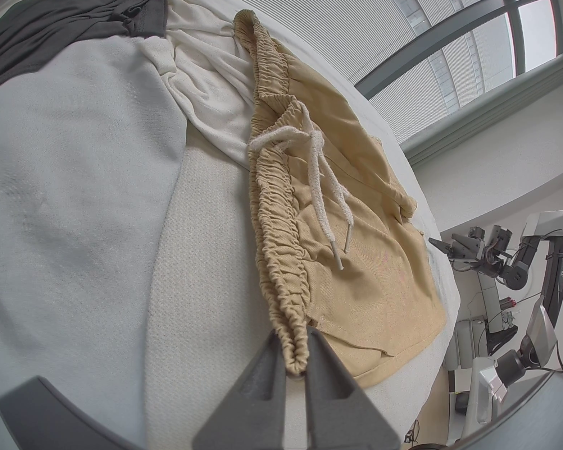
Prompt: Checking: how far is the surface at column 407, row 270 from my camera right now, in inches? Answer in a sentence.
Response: The surface at column 407, row 270 appears at a camera distance of 10.0in.

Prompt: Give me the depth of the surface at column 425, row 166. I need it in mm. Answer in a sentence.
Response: In camera coordinates, the surface at column 425, row 166 has a depth of 1645mm.

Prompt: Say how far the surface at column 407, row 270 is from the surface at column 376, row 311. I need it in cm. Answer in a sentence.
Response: From the surface at column 407, row 270 to the surface at column 376, row 311 it is 14.7cm.

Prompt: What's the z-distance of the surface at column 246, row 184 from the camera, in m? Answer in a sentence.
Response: The surface at column 246, row 184 has a depth from the camera of 0.132m.

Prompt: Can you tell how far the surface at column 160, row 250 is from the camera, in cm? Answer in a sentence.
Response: The distance from the camera to the surface at column 160, row 250 is 8.0cm.

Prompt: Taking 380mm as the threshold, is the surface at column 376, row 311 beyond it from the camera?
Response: No.

